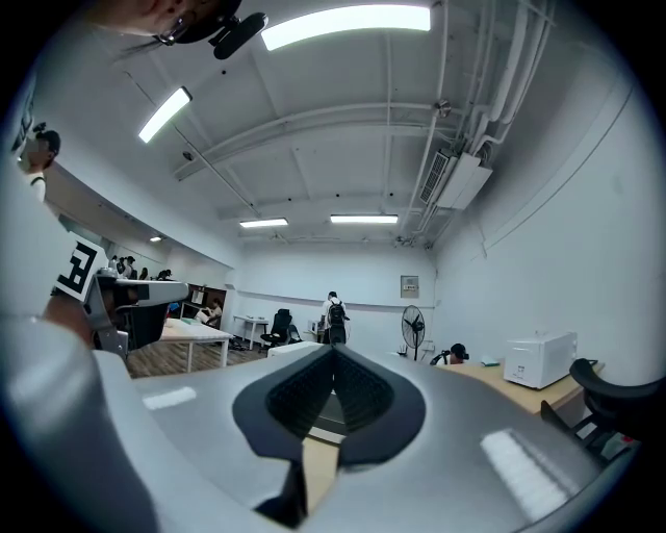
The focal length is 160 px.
How far is pixel 444,151 from me, looking through this camera, in meters?
Answer: 1.43
From this vantage point, how far off is pixel 436,177, in meters?
Answer: 1.73
How far off is pixel 331,230 from whoever took this picture, in meters?
Answer: 4.13
Along the viewing direction, how far away is pixel 391,184, in meters?
Answer: 2.60
